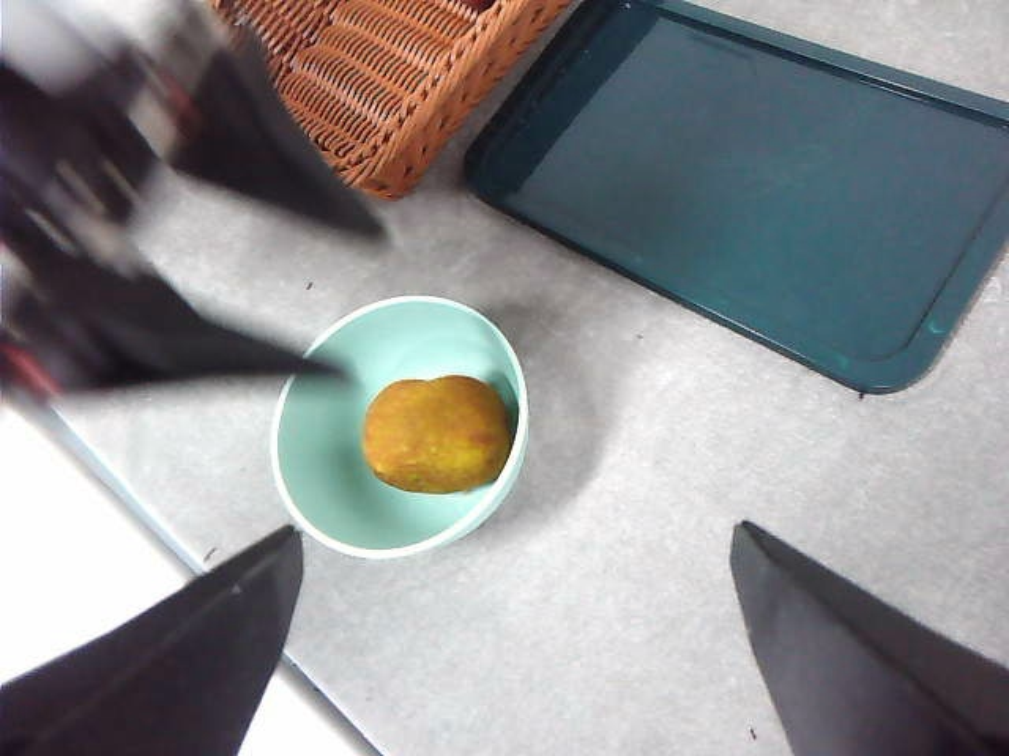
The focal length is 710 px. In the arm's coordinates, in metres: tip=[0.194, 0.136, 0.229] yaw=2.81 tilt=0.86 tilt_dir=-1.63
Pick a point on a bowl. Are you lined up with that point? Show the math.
Bowl: pixel (316, 473)
Spot straight below the gripper: (657, 647)
Gap right in the image ≈ -0.140 m
Gap up in the image ≈ 0.070 m
Image right, in the arm's axes = (cos(yaw), sin(yaw)) = (cos(2.81), sin(2.81)) = (-0.946, 0.326)
Image up, in the arm's axes = (-sin(yaw), cos(yaw)) = (-0.326, -0.946)
Move = gap right · image right + gap up · image up = -0.140 · (-0.946, 0.326) + 0.070 · (-0.326, -0.946) = (0.110, -0.112) m
Target = tip + move = (0.194, 0.136) + (0.110, -0.112) = (0.304, 0.024) m
Distance to move = √(0.110² + (-0.112)²) = 0.157 m
Lined up (within 0.02 m)? 0.157 ≥ 0.02, so no
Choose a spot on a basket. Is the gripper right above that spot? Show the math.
Basket: pixel (379, 77)
Spot straight below the gripper: (657, 647)
Gap right in the image ≈ -0.145 m
Gap up in the image ≈ 0.337 m
Image right, in the arm's axes = (cos(yaw), sin(yaw)) = (cos(2.81), sin(2.81)) = (-0.946, 0.326)
Image up, in the arm's axes = (-sin(yaw), cos(yaw)) = (-0.326, -0.946)
Move = gap right · image right + gap up · image up = -0.145 · (-0.946, 0.326) + 0.337 · (-0.326, -0.946) = (0.027, -0.366) m
Target = tip + move = (0.194, 0.136) + (0.027, -0.366) = (0.221, -0.230) m
Distance to move = √(0.027² + (-0.366)²) = 0.367 m
Lined up (within 0.02 m)? 0.367 ≥ 0.02, so no
